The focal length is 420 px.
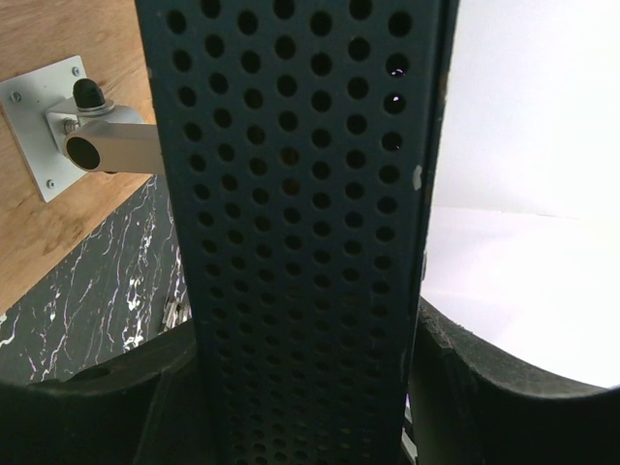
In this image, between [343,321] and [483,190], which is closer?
[343,321]

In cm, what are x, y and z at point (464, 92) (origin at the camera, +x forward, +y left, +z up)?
(78.9, -29.7, 26.8)

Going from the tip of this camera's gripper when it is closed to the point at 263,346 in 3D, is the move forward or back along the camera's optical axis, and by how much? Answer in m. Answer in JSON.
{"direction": "back", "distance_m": 0.066}

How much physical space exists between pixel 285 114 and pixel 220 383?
0.060 m

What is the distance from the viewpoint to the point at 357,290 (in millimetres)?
73

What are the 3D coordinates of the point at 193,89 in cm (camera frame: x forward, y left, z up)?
(6.2, 1.7, 2.1)

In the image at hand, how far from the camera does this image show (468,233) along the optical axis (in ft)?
3.522

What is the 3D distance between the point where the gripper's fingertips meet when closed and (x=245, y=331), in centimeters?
6.8

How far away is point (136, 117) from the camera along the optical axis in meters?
0.370

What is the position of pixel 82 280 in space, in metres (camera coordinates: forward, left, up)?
(0.443, 0.235, -0.050)

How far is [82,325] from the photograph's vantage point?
448mm

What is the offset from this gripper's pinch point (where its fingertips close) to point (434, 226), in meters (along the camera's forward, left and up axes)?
(0.949, -0.326, 0.036)

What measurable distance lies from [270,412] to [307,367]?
17mm

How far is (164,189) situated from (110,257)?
0.141 metres

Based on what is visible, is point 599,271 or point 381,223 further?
point 599,271

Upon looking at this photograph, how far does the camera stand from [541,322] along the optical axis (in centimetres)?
94.9

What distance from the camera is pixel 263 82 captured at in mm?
60

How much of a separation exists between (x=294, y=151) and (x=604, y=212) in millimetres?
1200

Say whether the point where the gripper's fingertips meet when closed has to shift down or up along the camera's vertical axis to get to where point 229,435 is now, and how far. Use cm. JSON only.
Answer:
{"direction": "down", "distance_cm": 2.9}

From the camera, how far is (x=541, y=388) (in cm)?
5.9

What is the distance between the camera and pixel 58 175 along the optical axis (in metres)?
0.378

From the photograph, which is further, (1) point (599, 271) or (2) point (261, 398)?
(1) point (599, 271)

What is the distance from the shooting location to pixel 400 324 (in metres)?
0.074

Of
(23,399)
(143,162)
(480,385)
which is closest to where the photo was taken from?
(23,399)

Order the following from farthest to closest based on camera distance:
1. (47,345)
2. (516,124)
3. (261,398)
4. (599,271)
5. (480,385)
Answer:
(599,271) > (516,124) > (47,345) > (261,398) > (480,385)

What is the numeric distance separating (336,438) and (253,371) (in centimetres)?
2.4
